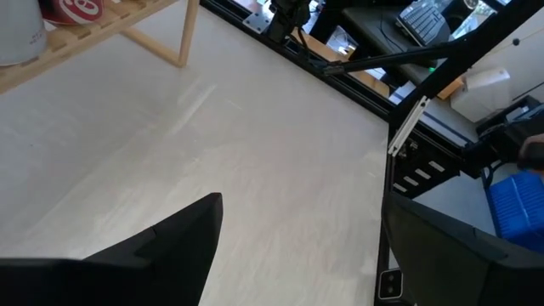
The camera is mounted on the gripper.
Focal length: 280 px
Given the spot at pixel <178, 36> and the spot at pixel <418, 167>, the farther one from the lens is the spot at pixel <418, 167>.
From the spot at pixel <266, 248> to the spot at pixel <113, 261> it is 35.0 cm.
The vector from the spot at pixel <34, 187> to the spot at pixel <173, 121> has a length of 19.4 cm.
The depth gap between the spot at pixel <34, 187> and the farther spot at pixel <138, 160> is 6.8 cm.
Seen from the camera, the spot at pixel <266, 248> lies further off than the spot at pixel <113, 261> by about 33.2 cm.
